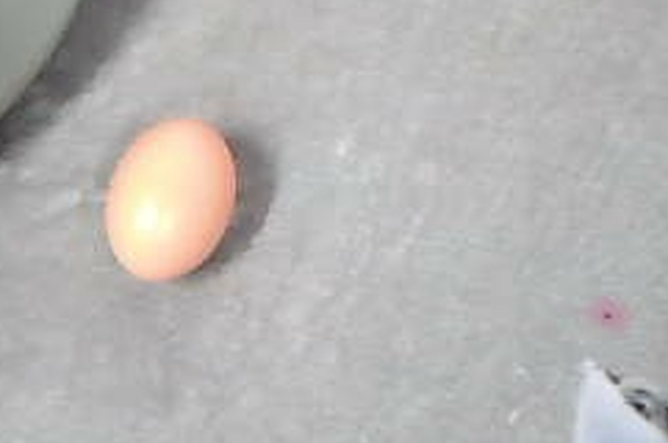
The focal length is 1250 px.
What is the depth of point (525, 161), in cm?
42.2
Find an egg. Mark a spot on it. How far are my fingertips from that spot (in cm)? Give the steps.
Where the fingertips would meet: pixel (178, 400), depth ≈ 13.4 cm
Egg: pixel (173, 189), depth ≈ 41.0 cm
Forward = object depth - fingertip depth = 41.0 - 13.4 = 27.6 cm
Right of the fingertips ≈ -0.2 cm
Down from the fingertips ≈ -1.6 cm
Straight-line distance = √(forward² + right² + down²) = √(27.6² + (-0.2)² + (-1.6)²) = 27.6 cm
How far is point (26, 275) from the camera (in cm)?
44.8
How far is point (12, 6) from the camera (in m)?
0.432
